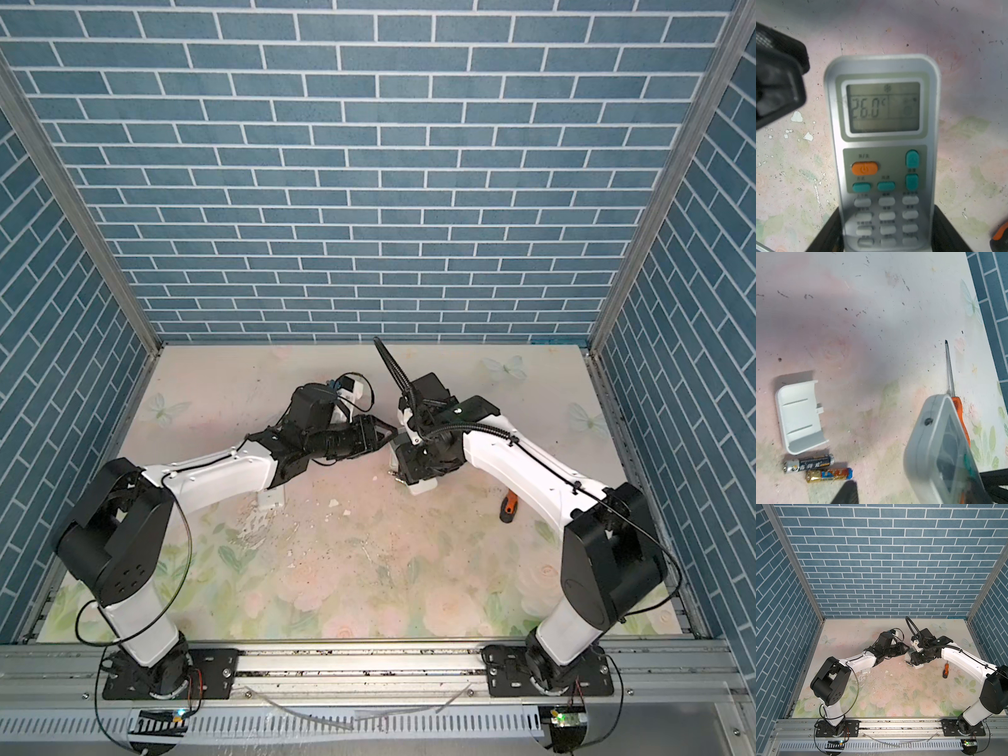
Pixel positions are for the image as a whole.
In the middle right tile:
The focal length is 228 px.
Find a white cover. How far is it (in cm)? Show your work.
Pixel: (800, 415)
Edges: (778, 422), (819, 414)
Apparent size = √((819 - 778)² + (422 - 414)²) = 42 px
Physical size ≈ 3.6 cm
Distance from the camera = focal length · physical size / apparent size = 228 · 3.6 / 42 = 19.5 cm
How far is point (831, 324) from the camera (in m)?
0.26
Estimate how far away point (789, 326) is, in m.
0.22
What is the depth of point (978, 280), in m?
0.65
